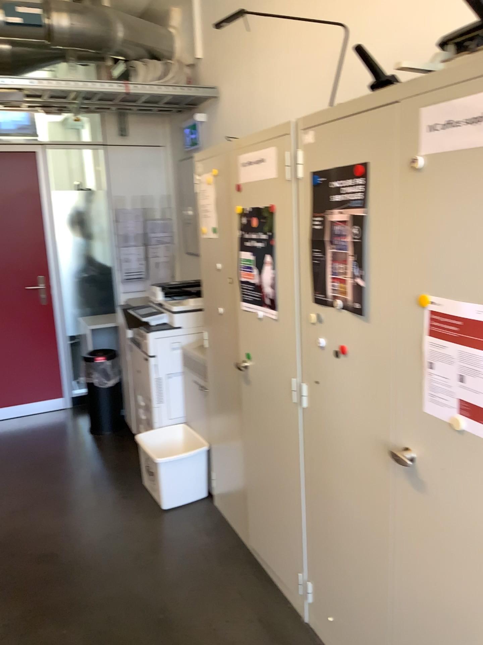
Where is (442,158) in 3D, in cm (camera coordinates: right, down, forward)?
(46, -35, 121)

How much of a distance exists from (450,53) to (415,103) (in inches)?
7.1

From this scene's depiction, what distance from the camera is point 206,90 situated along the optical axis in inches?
139

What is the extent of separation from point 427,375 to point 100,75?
3155mm

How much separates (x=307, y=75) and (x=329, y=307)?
1.45 metres

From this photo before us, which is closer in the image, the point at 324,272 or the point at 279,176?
the point at 324,272

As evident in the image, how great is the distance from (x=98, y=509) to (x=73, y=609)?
776 mm

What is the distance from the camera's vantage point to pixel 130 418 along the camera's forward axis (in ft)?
13.3

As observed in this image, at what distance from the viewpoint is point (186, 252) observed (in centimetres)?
460

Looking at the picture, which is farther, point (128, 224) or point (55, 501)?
point (128, 224)

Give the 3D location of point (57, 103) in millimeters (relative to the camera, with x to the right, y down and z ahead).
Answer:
(-1164, -1350, 3424)

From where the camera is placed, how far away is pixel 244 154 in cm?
217

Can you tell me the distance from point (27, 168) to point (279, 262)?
298 centimetres

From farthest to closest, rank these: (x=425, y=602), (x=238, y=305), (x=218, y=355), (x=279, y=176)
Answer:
(x=218, y=355)
(x=238, y=305)
(x=279, y=176)
(x=425, y=602)

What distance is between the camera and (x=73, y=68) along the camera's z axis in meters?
3.54

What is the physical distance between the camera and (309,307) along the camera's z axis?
1.85m

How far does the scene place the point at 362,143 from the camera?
1.48 meters

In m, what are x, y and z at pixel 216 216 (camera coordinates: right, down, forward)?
(-0.12, -0.47, 2.58)

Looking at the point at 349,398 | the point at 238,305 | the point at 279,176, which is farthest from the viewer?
the point at 238,305

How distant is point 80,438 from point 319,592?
241 centimetres

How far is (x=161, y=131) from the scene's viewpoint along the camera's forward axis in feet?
15.0

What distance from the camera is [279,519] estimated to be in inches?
89.3
